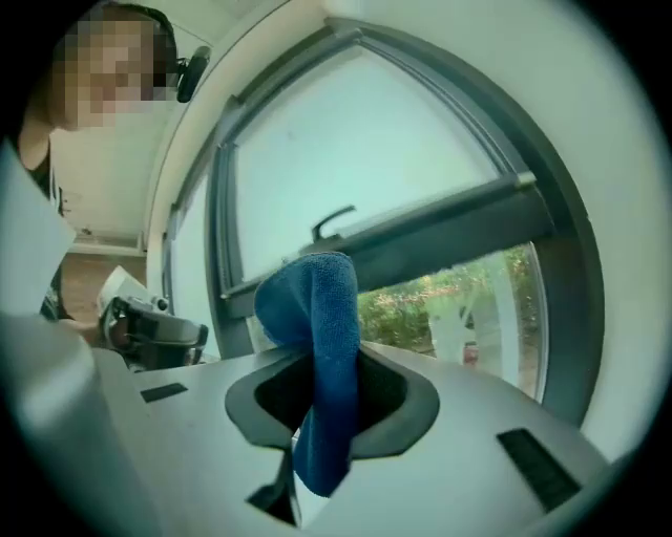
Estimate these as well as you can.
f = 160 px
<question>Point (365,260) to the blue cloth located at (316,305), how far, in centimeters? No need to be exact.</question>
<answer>Estimated: 20cm.</answer>
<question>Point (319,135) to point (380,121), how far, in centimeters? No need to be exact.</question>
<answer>Estimated: 18cm.</answer>
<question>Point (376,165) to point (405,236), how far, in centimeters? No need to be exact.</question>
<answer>Estimated: 19cm.</answer>
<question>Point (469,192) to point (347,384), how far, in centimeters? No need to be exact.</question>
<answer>Estimated: 30cm.</answer>
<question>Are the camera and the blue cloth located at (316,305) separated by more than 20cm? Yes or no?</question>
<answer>No.</answer>
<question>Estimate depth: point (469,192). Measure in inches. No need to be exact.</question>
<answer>Around 8in.</answer>
